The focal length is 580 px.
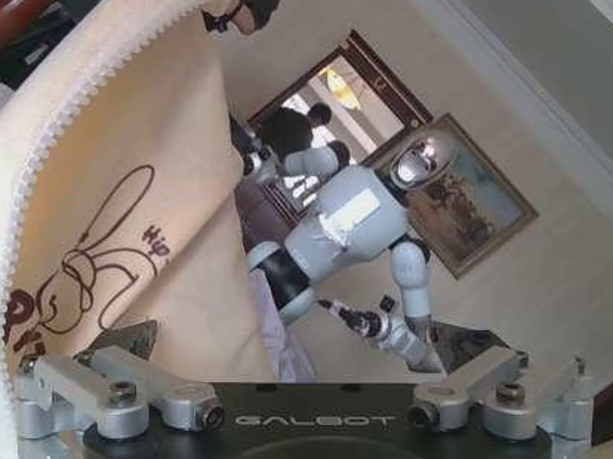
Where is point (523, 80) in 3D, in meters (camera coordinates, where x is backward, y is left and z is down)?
(-3.553, -1.312, -0.907)

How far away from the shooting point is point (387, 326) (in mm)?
1586

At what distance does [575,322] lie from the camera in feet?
11.32

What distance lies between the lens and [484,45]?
3591 mm

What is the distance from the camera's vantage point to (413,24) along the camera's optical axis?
3.63 meters

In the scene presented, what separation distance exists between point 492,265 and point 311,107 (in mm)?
1445

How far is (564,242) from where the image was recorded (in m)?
3.48

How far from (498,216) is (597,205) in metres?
0.57

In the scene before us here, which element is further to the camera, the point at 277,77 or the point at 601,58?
the point at 277,77

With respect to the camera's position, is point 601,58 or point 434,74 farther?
point 434,74

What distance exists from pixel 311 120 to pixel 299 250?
73.20 inches

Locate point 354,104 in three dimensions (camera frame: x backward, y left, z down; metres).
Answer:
(-3.583, -0.294, -0.778)

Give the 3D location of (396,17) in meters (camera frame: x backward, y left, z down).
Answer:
(-3.646, -0.565, -1.351)

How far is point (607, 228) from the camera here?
347.2 centimetres

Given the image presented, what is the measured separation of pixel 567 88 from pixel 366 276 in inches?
61.33

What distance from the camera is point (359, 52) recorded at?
359.1 cm

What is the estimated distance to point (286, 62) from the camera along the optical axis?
366.1cm

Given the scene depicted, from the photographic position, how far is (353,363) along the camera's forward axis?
352.8 cm

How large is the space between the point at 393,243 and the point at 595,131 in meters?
2.11

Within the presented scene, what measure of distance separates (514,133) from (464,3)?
86.2cm
